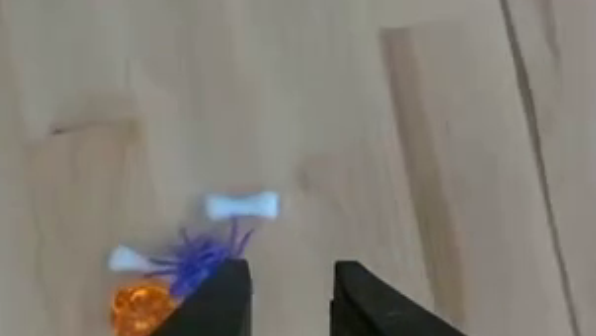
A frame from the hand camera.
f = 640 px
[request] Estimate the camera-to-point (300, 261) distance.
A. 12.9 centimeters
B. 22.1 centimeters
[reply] B
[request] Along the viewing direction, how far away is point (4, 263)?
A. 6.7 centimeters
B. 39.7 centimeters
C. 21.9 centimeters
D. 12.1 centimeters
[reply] C
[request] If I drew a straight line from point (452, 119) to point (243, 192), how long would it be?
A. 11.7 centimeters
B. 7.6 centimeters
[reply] B
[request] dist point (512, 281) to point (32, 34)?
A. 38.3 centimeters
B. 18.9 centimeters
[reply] B
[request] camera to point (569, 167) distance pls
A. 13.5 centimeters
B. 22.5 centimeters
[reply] B
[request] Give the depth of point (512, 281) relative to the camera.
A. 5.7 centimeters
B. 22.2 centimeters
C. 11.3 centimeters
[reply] B
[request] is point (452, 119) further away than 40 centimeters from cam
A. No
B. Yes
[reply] A
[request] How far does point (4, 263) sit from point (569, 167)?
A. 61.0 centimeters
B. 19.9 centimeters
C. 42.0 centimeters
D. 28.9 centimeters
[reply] B
